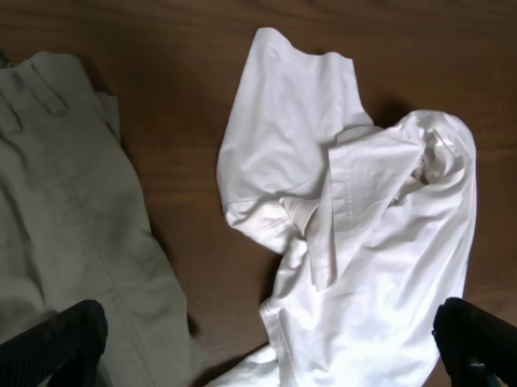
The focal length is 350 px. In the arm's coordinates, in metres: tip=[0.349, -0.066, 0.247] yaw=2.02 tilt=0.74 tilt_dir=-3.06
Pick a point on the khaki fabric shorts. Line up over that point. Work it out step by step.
Khaki fabric shorts: pixel (23, 204)
Going straight down, the gripper lands at: (186, 286)
Error right in the image: about -0.119 m
Error up in the image: about 0.055 m
Image right, in the arm's axes = (cos(yaw), sin(yaw)) = (cos(2.02), sin(2.02)) = (-0.434, 0.901)
Image up, in the arm's axes = (-sin(yaw), cos(yaw)) = (-0.901, -0.434)
Move = error right * image right + error up * image up = -0.119 * (-0.434, 0.901) + 0.055 * (-0.901, -0.434) = (0.002, -0.131) m
New position = tip + move = (0.349, -0.066) + (0.002, -0.131) = (0.351, -0.197) m
Distance to move = sqrt(0.002^2 + (-0.131)^2) = 0.131 m
Lined up already (within 0.02 m)? 0.131 >= 0.02, so no
